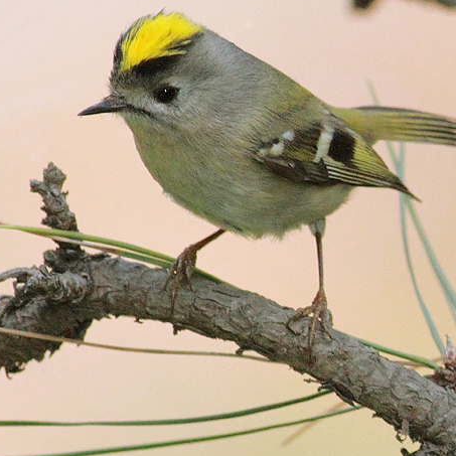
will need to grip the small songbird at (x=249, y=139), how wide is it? 0.051m
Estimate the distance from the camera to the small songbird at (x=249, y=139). 0.248m
